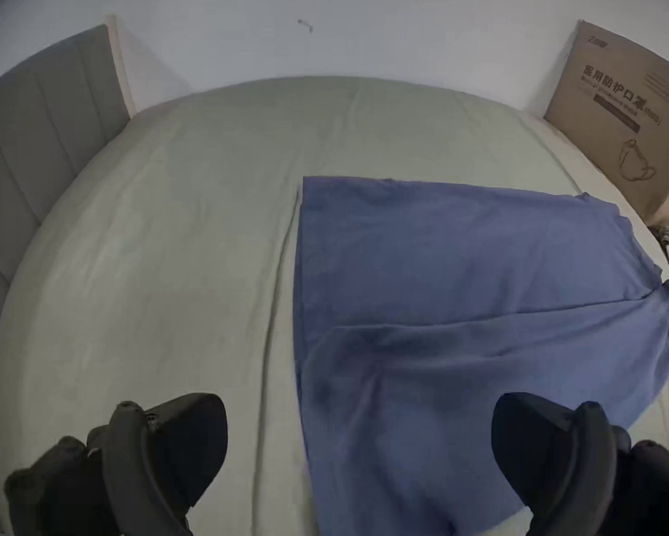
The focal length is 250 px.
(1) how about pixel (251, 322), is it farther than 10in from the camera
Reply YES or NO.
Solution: NO
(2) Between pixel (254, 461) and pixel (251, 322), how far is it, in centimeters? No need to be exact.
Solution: 10cm
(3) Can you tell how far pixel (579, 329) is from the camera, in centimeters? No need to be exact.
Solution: 17cm
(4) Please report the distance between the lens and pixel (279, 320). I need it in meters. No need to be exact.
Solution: 0.19m
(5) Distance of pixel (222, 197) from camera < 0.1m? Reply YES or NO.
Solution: NO
